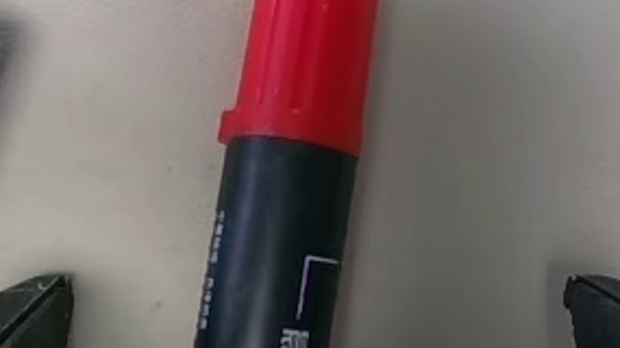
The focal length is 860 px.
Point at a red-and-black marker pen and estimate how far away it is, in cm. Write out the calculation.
Location: (294, 129)
Endpoints: (209, 262), (335, 282)
Apparent span = √((335 − 209)² + (282 − 262)²) = 128 px
True span ≈ 1.7 cm
Depth = focal length × true span ÷ apparent span = 860 × 1.7 ÷ 128 = 11.4 cm
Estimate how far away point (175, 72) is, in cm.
12.3
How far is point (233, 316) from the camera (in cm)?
10.9
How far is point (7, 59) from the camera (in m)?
0.120
